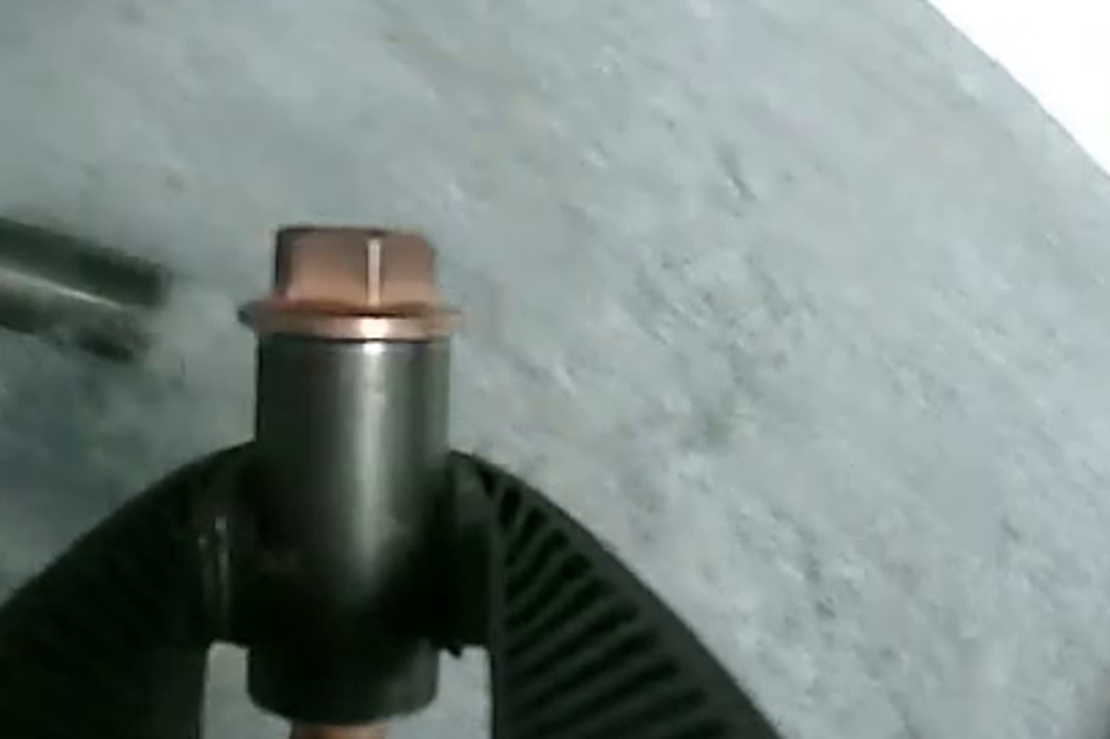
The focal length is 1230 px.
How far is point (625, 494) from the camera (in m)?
0.243
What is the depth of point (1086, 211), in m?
0.404
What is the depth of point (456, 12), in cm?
31.5
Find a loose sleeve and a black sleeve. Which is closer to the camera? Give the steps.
Loose sleeve: pixel (55, 287), depth ≈ 19.9 cm
Black sleeve: pixel (350, 424), depth ≈ 11.4 cm
Depths: 11.4 < 19.9
Answer: black sleeve
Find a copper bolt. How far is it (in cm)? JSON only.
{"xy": [355, 276], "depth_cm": 11.8}
